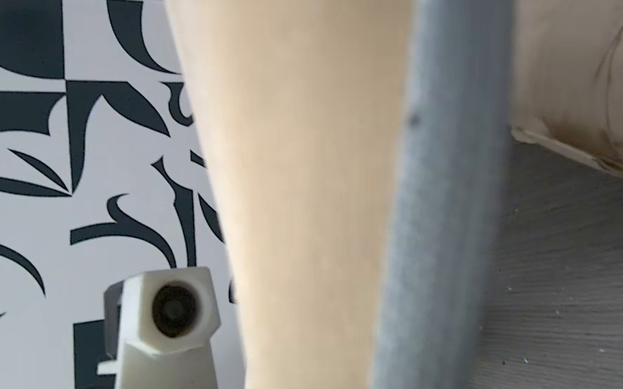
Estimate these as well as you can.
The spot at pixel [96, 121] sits 0.712 m from the camera.
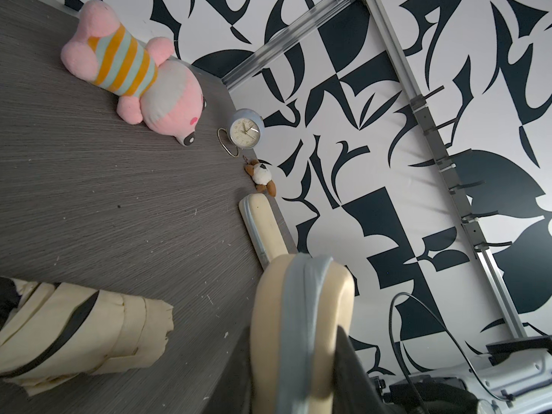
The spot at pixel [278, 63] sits 0.746 m from the camera.
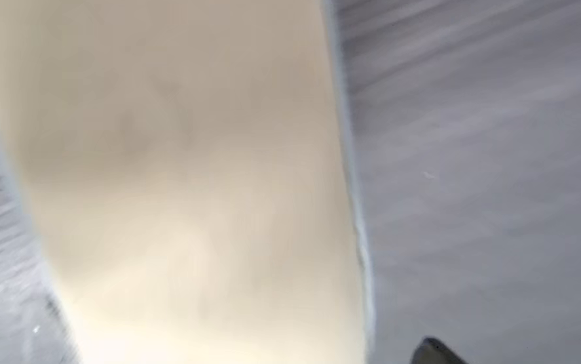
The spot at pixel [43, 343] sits 0.157 m from the camera.
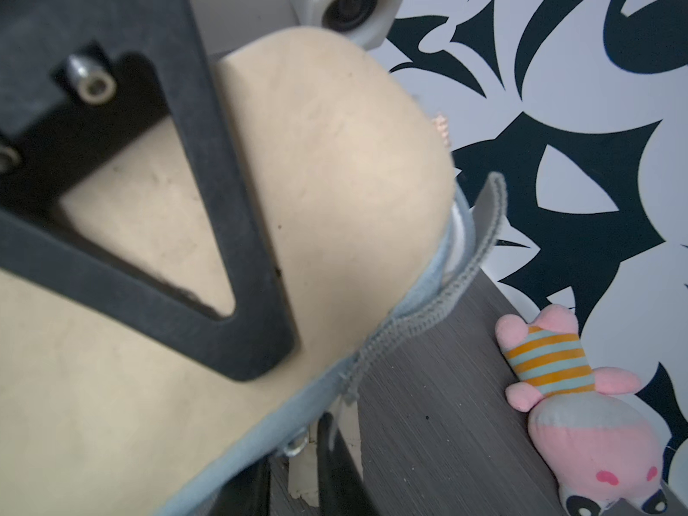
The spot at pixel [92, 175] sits 0.058 m from the camera.
